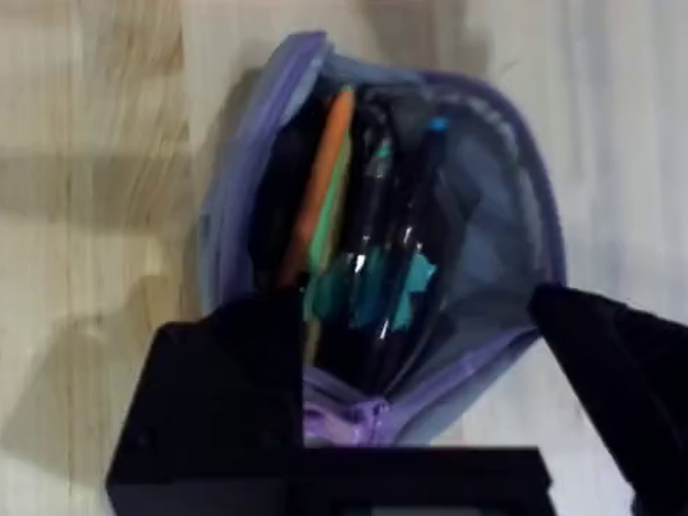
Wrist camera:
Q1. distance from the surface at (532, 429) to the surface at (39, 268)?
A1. My estimate is 27.4 centimeters.

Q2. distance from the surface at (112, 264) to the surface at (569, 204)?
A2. My estimate is 25.6 centimeters.

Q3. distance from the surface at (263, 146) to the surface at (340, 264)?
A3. My estimate is 6.0 centimeters.

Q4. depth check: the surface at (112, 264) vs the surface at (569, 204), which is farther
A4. That's the surface at (569, 204).

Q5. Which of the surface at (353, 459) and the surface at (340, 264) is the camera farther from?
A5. The farther one is the surface at (340, 264).

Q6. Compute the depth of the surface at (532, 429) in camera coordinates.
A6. The camera is 30.7 centimeters from the surface at (532, 429).

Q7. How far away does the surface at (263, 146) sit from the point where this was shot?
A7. 20.2 centimeters, roughly.

